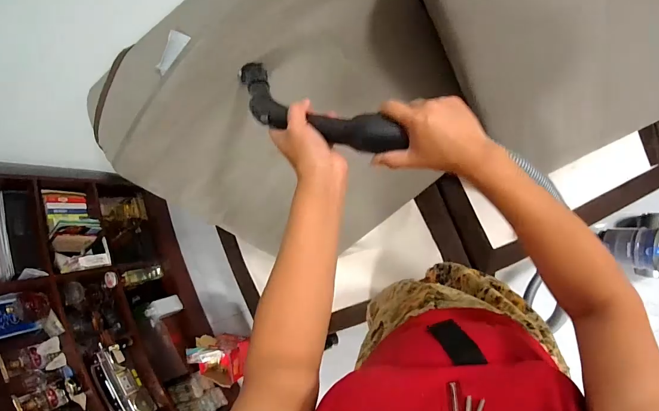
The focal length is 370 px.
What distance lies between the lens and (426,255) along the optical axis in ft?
3.61

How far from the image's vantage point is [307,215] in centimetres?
40.6

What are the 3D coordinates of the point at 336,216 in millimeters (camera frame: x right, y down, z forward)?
(8, 12, 426)

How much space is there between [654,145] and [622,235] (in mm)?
337

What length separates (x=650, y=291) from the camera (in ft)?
3.88

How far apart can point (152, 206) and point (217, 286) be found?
572 mm

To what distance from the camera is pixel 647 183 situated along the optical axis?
35.04 inches

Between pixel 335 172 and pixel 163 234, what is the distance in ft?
5.22

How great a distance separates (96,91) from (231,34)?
588mm

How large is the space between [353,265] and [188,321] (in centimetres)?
97.3

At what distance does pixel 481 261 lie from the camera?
1.04 m

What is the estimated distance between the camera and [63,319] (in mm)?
990

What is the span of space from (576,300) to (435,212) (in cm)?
80.3

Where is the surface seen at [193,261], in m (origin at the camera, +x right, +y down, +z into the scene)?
(-0.671, 0.267, 1.695)

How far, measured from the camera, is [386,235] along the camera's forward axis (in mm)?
1131

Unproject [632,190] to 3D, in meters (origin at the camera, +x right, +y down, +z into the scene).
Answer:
(1.001, -0.055, 0.916)

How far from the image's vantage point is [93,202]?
1.35 meters

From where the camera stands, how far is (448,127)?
0.38 m
